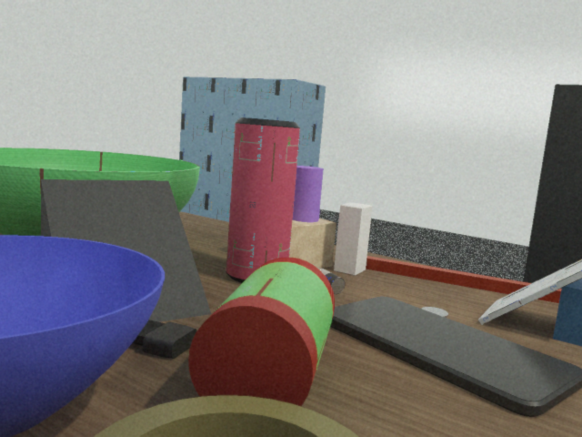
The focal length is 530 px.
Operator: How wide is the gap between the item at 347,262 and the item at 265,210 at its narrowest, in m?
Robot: 0.054 meters.
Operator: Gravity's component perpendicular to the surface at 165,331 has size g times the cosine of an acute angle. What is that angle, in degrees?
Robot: 0 deg.
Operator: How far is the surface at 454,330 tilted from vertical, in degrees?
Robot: 90 deg.
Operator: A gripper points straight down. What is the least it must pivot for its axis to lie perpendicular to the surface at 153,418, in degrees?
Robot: 0 deg.
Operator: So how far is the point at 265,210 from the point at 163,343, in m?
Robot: 0.160 meters.
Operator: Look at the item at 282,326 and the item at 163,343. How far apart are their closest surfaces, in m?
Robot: 0.026 meters.
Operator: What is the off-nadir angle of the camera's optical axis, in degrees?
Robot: 80 deg.
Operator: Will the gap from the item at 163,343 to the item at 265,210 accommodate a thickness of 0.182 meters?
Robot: No.
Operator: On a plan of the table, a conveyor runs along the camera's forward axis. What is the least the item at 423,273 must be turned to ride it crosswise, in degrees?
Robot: 22 deg.
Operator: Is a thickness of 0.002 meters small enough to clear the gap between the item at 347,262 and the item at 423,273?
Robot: Yes.
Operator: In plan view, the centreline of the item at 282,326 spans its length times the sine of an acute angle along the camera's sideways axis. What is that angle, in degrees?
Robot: 10 deg.
